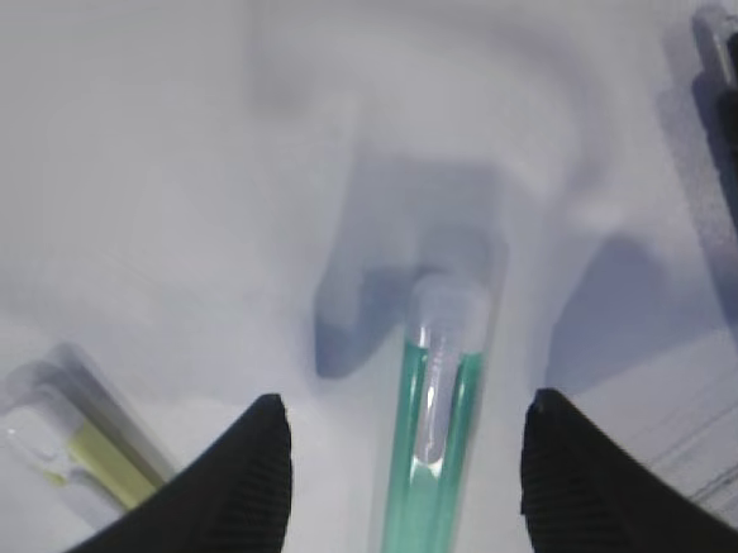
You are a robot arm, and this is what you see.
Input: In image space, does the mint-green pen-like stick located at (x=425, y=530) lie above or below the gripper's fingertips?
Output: below
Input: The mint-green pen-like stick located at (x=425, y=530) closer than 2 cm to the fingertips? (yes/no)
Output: no
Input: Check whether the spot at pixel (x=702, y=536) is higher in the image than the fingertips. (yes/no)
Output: no
